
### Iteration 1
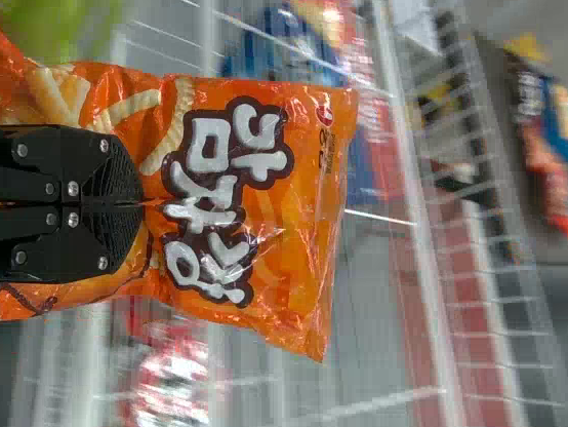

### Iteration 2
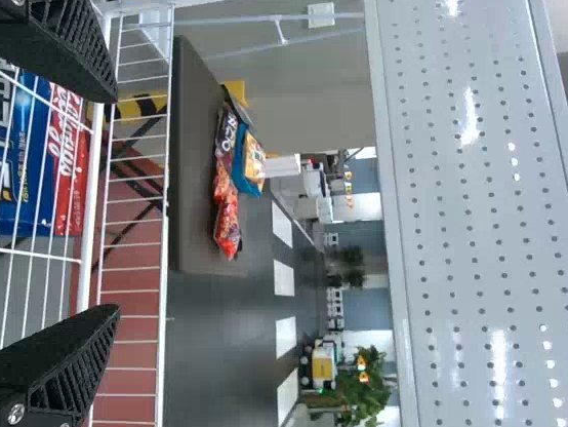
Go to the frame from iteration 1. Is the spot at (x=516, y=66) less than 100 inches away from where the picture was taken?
Yes
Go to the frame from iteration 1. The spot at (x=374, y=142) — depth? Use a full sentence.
The spot at (x=374, y=142) appears at a camera distance of 18.3 inches.
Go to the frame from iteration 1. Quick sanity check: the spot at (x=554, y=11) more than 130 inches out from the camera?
No
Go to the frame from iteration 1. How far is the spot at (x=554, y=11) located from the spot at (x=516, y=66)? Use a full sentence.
The direct distance between the spot at (x=554, y=11) and the spot at (x=516, y=66) works out to 10.7 inches.
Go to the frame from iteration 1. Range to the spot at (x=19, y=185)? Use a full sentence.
The z-distance from the camera to the spot at (x=19, y=185) is 4.4 inches.
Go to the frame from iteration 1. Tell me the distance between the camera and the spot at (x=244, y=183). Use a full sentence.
The depth of the spot at (x=244, y=183) is 7.3 inches.
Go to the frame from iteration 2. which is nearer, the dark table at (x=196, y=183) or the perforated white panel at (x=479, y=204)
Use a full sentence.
From the camera's viewpoint, the closer of the dark table at (x=196, y=183) and the perforated white panel at (x=479, y=204) is the perforated white panel.
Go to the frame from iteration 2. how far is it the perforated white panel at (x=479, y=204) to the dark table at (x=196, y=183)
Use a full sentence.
The perforated white panel at (x=479, y=204) and the dark table at (x=196, y=183) sit about 41.4 inches from each other.
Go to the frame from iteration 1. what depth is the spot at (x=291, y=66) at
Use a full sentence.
The spot at (x=291, y=66) lies at roughly 18.6 inches from the camera.
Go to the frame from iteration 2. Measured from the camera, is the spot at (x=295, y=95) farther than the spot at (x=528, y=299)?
Yes
